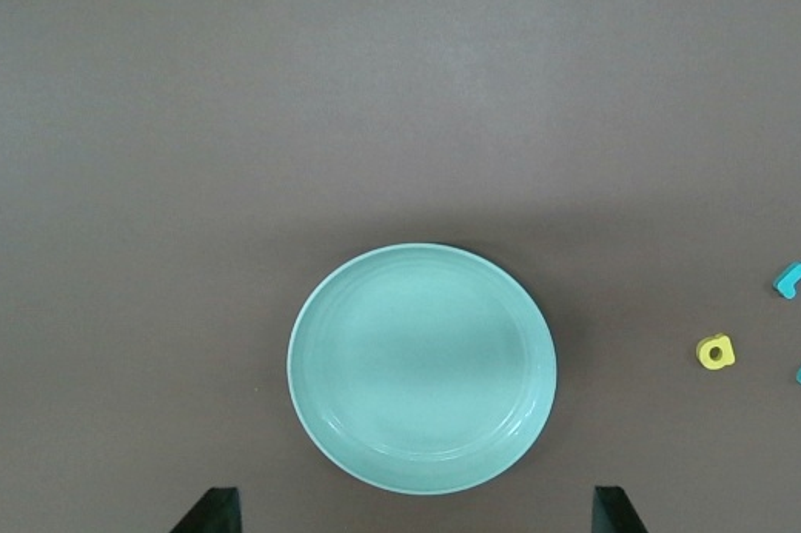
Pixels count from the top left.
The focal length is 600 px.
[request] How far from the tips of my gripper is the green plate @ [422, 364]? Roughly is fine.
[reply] 0.29m
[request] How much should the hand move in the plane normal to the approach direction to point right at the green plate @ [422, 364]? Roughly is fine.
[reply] 0.02m left / 0.03m down
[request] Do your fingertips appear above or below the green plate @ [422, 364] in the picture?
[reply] below
